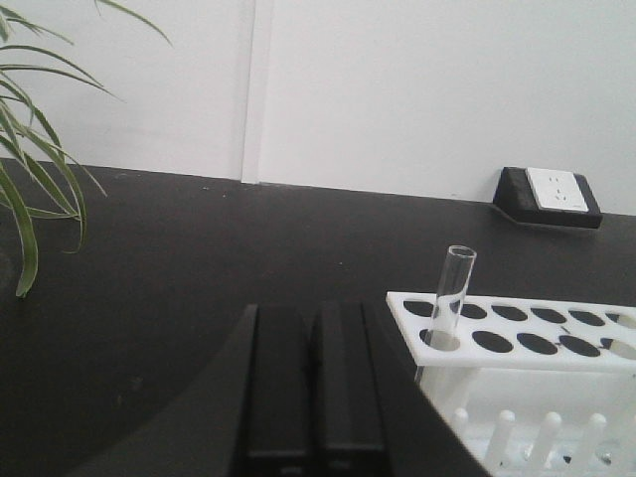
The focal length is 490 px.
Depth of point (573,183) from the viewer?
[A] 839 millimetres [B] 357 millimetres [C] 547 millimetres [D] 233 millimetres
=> [A] 839 millimetres
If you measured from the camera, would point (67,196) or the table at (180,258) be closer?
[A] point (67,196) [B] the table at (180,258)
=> [B] the table at (180,258)
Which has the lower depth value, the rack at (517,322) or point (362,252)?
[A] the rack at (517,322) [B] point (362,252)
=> [A] the rack at (517,322)
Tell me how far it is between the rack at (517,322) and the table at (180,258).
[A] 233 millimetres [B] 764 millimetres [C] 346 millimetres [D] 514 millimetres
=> [C] 346 millimetres
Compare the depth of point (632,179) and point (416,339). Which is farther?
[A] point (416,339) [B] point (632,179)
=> [B] point (632,179)
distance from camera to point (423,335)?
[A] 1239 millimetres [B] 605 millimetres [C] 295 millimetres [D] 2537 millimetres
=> [C] 295 millimetres
